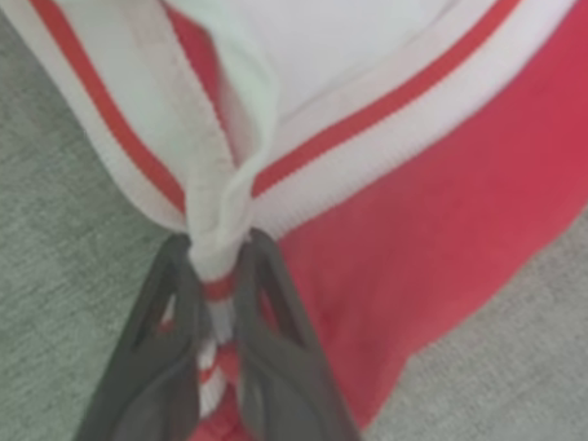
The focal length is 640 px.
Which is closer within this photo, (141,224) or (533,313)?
(141,224)

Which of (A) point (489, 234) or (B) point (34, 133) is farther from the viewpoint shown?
(A) point (489, 234)

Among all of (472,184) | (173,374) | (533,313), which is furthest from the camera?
(533,313)

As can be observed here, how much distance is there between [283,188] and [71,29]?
0.045 m

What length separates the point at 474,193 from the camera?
0.123 metres

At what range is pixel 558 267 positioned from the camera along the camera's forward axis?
0.466 ft

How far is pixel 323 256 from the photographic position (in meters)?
0.119

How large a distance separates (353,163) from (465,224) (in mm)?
27

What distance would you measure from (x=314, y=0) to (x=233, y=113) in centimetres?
2.4

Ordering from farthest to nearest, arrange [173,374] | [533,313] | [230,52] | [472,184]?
[533,313] > [472,184] > [230,52] > [173,374]

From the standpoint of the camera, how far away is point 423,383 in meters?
0.142

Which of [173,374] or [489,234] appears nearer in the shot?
[173,374]

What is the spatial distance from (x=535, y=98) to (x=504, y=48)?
12mm

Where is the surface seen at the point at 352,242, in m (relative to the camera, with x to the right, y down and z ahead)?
(0.011, 0.004, 0.120)

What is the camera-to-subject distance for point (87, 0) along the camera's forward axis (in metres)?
0.097

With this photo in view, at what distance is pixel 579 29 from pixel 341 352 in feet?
0.247

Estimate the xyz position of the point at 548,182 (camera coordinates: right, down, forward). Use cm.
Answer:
(5.0, -0.7, 12.7)

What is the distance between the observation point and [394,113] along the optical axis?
0.114 meters

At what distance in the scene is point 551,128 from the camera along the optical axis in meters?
0.123

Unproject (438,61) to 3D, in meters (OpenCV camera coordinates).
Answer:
(0.026, -0.029, 0.114)

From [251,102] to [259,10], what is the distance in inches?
0.62

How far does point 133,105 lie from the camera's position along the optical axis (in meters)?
0.102

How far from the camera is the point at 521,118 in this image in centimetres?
12.1
